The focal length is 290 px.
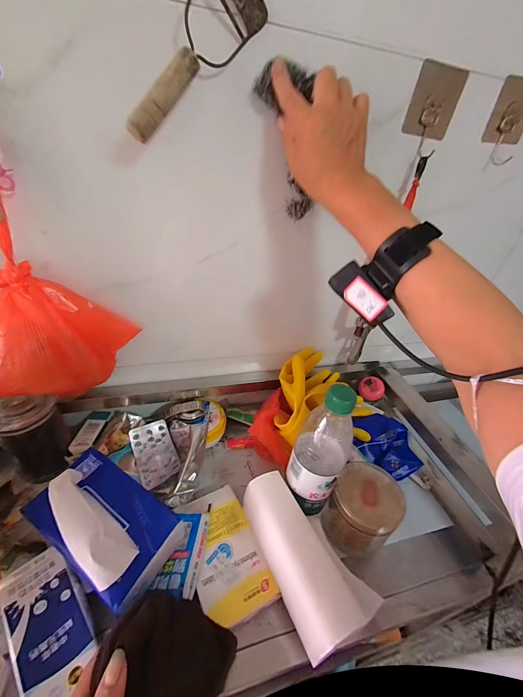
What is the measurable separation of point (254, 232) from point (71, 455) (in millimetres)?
416

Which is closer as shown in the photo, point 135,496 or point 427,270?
point 427,270

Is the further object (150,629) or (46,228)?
(46,228)

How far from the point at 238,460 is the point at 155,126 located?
0.444 meters

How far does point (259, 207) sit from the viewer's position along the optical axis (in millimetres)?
367

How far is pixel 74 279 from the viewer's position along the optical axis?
35.7cm

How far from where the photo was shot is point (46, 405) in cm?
38.2

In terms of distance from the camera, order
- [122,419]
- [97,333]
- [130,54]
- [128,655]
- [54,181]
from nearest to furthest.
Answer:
[128,655]
[130,54]
[54,181]
[97,333]
[122,419]

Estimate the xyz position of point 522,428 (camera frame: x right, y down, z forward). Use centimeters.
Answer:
(18.7, 5.8, 20.6)

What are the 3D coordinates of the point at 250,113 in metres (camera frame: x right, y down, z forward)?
(-0.012, -0.252, 0.307)

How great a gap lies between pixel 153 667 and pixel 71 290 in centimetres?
38.8

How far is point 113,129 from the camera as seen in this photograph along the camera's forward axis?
0.950ft

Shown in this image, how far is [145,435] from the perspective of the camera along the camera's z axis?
45.7cm

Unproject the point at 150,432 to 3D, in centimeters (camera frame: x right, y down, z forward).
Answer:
(-17.9, 13.5, 46.2)

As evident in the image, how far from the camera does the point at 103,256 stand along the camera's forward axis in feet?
1.162

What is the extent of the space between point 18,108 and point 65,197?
0.074 metres

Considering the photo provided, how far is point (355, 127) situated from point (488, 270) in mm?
399

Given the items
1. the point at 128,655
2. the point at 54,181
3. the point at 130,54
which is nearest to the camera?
the point at 128,655

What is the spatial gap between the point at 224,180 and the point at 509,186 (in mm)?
429

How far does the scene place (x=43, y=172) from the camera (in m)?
0.290

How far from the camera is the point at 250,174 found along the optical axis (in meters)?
0.344

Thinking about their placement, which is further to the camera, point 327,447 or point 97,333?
point 97,333

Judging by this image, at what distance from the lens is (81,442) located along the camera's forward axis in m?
0.437
